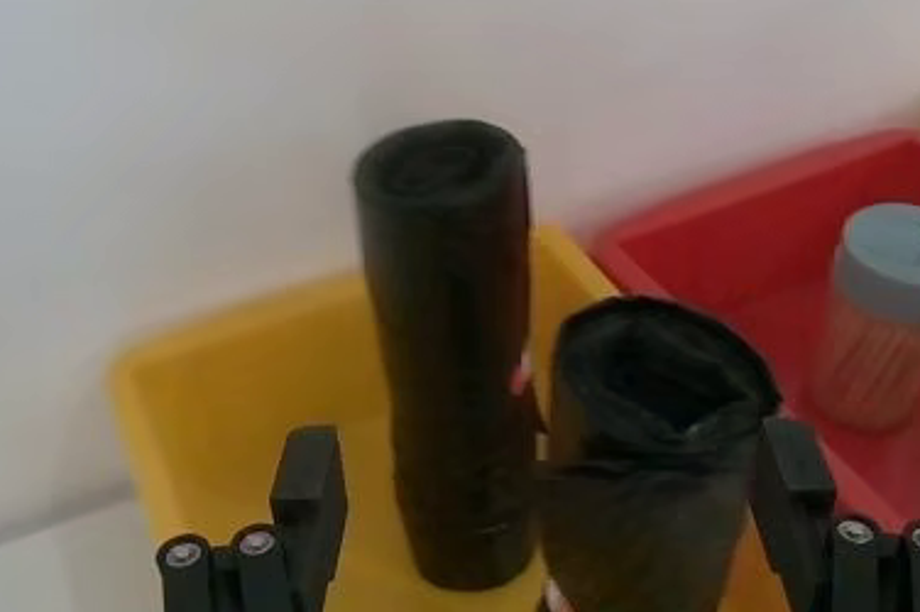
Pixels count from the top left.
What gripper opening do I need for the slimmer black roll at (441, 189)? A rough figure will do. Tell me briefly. Approximately 4 cm.
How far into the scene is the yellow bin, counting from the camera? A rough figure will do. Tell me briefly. 36 cm or so.
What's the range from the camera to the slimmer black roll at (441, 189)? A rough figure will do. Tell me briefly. Around 25 cm.
